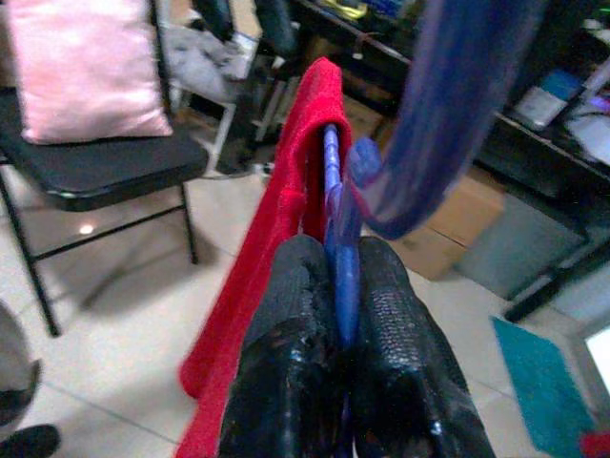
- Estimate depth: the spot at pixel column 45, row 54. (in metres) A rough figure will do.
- About 0.71 m from the camera.
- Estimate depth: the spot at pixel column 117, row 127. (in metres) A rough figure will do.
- About 0.83 m from the camera.
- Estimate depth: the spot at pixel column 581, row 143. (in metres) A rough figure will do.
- About 1.23 m from the camera.
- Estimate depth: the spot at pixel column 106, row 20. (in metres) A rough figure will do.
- About 0.74 m from the camera.
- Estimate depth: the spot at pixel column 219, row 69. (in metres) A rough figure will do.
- About 1.31 m from the camera.
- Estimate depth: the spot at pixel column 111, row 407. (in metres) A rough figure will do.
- About 0.80 m from the camera.
